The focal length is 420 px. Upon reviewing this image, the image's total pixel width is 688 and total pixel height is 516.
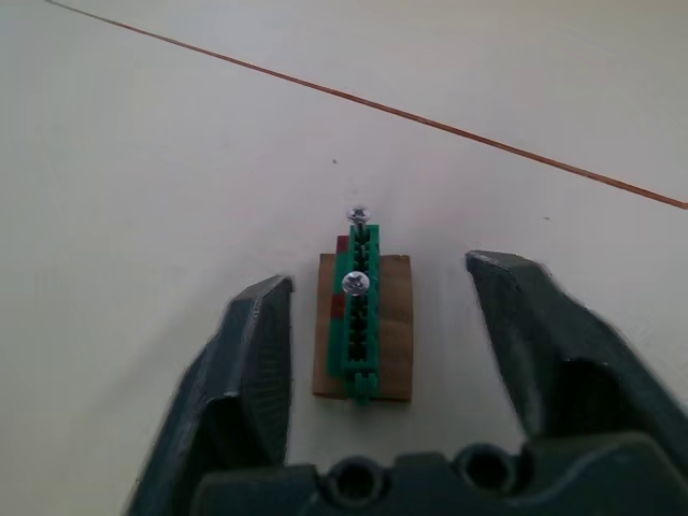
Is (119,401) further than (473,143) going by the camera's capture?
No

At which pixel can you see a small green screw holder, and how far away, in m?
(361, 312), 0.098 m

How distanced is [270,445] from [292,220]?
75mm

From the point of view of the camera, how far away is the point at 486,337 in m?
0.11

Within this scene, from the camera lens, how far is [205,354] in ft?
0.24

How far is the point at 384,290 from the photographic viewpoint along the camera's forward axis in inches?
4.22

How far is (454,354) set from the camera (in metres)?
0.10

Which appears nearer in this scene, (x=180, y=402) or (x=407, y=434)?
(x=180, y=402)

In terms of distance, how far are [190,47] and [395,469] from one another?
210 millimetres

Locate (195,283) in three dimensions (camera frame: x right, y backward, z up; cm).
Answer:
(-4.3, -11.9, -0.8)

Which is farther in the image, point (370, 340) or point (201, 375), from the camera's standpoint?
point (370, 340)

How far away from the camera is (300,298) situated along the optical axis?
0.380 ft

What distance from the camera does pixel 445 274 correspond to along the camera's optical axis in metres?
0.12

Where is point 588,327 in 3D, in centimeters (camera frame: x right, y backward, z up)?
(3.9, -6.8, -1.2)

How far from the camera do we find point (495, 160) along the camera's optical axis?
0.15 metres

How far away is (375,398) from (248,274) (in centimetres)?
5.1

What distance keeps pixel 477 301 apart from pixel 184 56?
0.569ft

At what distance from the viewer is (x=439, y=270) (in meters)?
0.12
